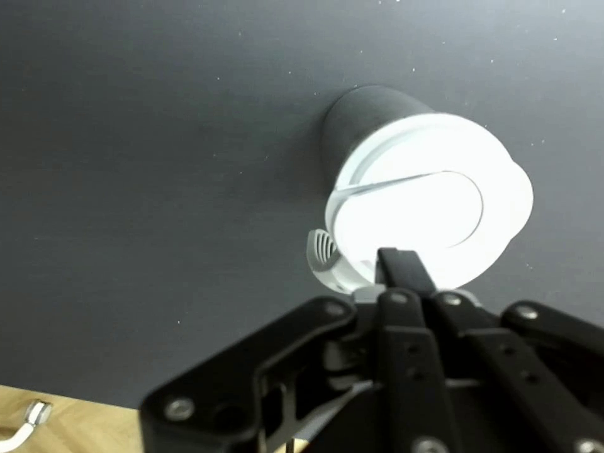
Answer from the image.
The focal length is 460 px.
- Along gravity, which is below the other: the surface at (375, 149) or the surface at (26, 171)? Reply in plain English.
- It's the surface at (26, 171).
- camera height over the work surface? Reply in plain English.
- The camera is at 442 mm.
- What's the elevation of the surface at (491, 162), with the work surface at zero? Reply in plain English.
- Its height is 239 mm.
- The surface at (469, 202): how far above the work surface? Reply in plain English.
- It's 241 mm up.
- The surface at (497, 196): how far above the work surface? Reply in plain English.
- Its height is 239 mm.
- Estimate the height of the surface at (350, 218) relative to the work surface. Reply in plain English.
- Its height is 248 mm.
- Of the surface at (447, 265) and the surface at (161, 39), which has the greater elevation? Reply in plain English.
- The surface at (447, 265) is higher.
